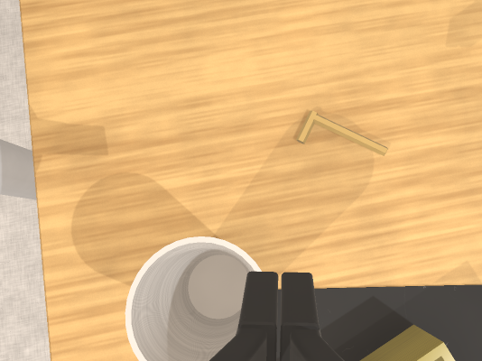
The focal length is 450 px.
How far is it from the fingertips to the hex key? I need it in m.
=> It's 0.237 m.
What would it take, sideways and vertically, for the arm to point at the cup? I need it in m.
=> Move 0.070 m left and 0.101 m down.
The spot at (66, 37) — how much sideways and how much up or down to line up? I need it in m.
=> It needs 0.183 m left and 0.091 m up.
